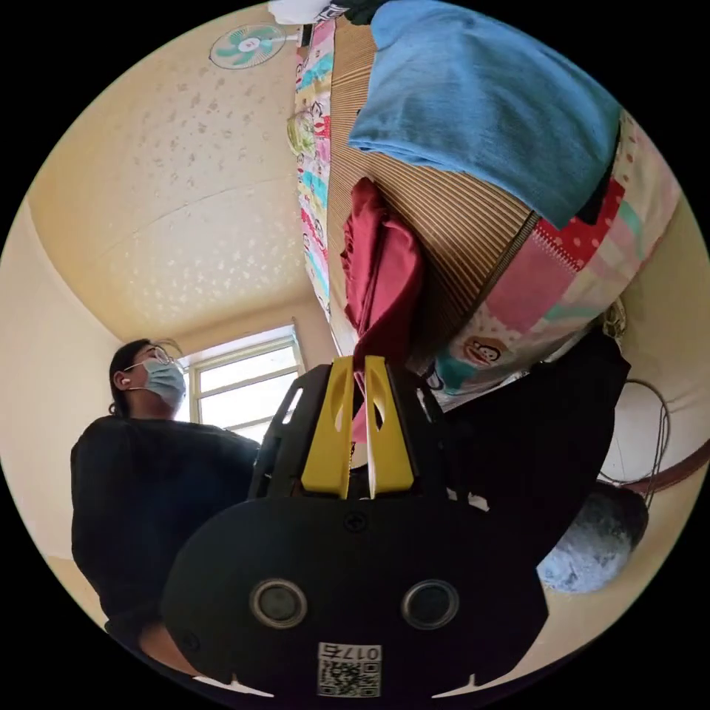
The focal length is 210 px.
<question>Work out how far pixel (203, 305) is from the camera's viewpoint.</question>
<answer>6.6 ft or so.</answer>
<question>How far from the camera would you say pixel (313, 356) is?</question>
<answer>That's 7.3 ft.</answer>
<question>Check the photo: how much farther is pixel (242, 391) than pixel (262, 255)?</question>
<answer>1.4 ft.</answer>
<question>Let me know the depth of pixel (196, 374).</question>
<answer>Roughly 7.5 ft from the viewpoint.</answer>
<question>Tell me the distance between the camera and pixel (186, 306).</question>
<answer>6.3 ft.</answer>
<question>How far is pixel (242, 391) away from pixel (196, 374)?</question>
<answer>They're about 2.6 ft apart.</answer>
<question>how far away is pixel (258, 365) from the camera in this shot</question>
<answer>8.0 ft, roughly.</answer>
